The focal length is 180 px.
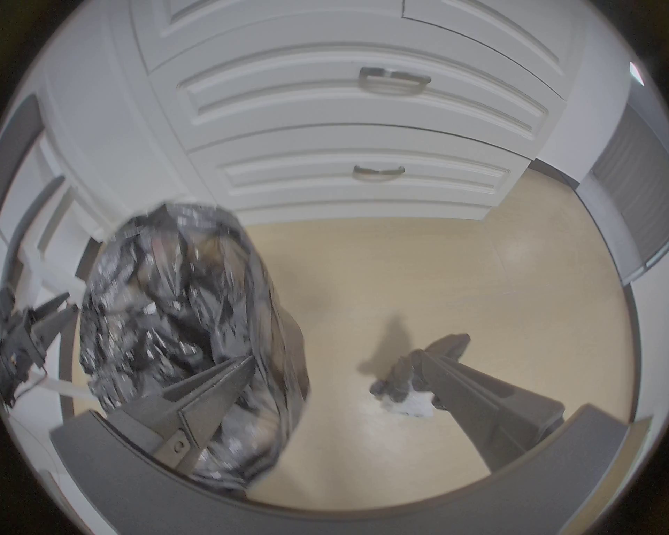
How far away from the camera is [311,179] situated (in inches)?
14.69

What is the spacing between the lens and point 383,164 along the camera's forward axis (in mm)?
338

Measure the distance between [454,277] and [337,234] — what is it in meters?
0.33

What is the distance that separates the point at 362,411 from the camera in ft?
0.96

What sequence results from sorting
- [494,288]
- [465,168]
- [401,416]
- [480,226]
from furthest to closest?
1. [480,226]
2. [494,288]
3. [465,168]
4. [401,416]

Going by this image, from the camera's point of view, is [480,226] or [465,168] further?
[480,226]

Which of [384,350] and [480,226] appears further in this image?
[480,226]

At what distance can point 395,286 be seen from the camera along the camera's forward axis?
411mm

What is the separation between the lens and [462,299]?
0.39m

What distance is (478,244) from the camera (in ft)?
1.50

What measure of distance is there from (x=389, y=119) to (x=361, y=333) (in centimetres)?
41.2

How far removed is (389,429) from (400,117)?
57.4cm

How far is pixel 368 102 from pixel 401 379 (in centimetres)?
43.6

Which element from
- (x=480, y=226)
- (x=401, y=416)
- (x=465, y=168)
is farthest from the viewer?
(x=480, y=226)

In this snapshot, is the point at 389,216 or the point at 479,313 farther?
the point at 389,216

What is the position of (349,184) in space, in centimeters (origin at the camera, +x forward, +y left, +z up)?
(38.7, -3.3, 18.9)

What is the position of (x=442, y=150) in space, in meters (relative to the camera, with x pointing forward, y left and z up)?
(0.294, -0.220, 0.239)

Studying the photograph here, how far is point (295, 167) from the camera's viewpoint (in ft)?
1.12

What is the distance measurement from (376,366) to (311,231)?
0.37 metres

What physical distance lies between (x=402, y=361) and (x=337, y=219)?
0.39m

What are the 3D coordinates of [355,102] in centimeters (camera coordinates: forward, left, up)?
(22.8, -3.3, 26.6)

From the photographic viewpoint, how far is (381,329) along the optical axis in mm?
368

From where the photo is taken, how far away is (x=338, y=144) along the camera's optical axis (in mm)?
299
